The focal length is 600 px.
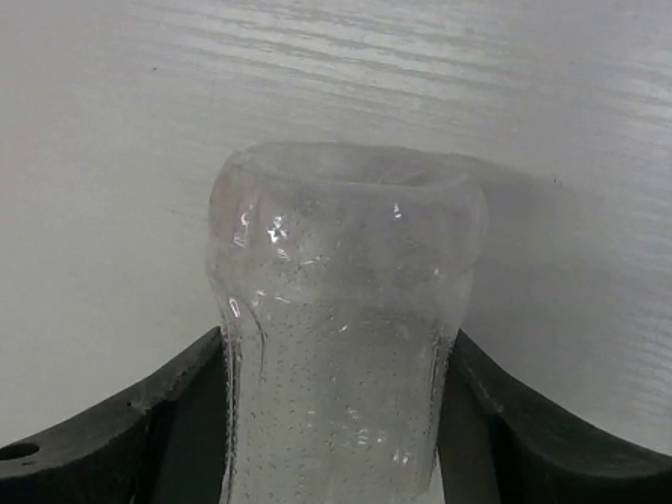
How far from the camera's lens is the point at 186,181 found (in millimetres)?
185

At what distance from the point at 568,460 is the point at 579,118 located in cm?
10.1

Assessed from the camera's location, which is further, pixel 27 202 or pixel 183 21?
pixel 27 202

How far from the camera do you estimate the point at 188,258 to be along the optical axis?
19.2cm

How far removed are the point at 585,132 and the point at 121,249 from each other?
14.6 centimetres

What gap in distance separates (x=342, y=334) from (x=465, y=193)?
4.6 cm

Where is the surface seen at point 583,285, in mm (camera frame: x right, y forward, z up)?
(64, 151, -9)

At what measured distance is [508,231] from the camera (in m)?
0.15

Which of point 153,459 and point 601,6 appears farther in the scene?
point 601,6

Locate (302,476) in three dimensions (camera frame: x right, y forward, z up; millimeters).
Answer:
(-8, 147, -56)

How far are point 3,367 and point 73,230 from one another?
0.07 meters

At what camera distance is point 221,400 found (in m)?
0.12

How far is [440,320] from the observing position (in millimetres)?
150

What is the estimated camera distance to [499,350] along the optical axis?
0.16 meters

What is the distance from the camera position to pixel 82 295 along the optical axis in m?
0.21

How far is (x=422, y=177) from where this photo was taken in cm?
14.8

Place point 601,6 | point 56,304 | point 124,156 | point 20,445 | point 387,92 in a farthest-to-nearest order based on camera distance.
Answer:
point 56,304, point 124,156, point 387,92, point 601,6, point 20,445

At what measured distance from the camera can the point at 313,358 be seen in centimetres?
14.3

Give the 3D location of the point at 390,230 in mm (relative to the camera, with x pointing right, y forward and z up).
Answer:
(13, 137, 5)

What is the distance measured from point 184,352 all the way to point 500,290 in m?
0.08

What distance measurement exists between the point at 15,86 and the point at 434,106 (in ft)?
0.46

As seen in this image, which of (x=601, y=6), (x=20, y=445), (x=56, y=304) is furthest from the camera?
(x=56, y=304)

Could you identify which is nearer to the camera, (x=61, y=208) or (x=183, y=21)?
(x=183, y=21)
